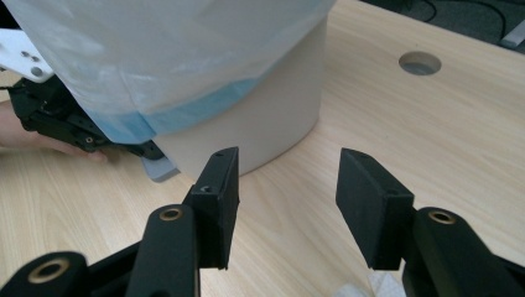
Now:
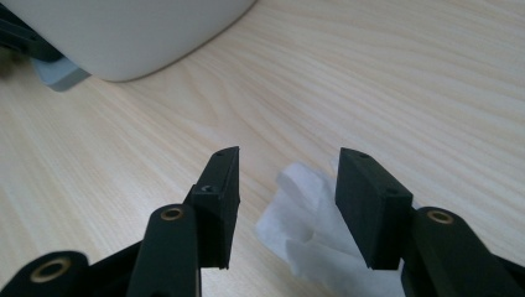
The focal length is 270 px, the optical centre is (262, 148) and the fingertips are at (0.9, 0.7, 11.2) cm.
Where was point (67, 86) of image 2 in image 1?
[163, 179]
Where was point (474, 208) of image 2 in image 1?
out of view
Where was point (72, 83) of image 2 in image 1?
[167, 177]
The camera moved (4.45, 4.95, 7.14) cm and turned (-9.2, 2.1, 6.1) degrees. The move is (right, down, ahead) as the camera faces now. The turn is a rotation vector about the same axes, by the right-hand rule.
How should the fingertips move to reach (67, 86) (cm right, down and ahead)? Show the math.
In image 1: (163, 179)
Lens distortion: small
With the camera's turn undone = (163, 179) rotated by (9.2, -2.1, -6.1) degrees = (154, 147)
Disparity in x = 154 − 67 = 87 px
Pixels from centre = 154 − 262 = -108 px
Depth = (focal length × move right − pixels from centre × move ahead) ÷ disparity = (270 × 4.45 − (-108) × 7.14) ÷ 87 = (1201.5 − (-771.12)) ÷ 87 = 1972.62 ÷ 87 = 22.7 cm
Right of the camera ≈ -16.6 cm
Down from the camera ≈ -5.3 cm
From the fingertips = (right, down, depth) − fingertips = (-16.6, -5.3, 22.7) − (0.9, 0.7, 11.2) = (-17.5, -6.0, 11.5) cm
Between the fingers? no
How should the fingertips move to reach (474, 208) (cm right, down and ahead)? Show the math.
In image 1: out of view, so can't triangulate
Estimated depth ≈ 13.2 cm
Right of the camera ≈ 10.5 cm
Down from the camera ≈ 3.0 cm
From the fingertips = (right, down, depth) − fingertips = (10.5, 3.0, 13.2) − (0.9, 0.7, 11.2) = (9.6, 2.3, 2.0) cm
Between the fingers? no
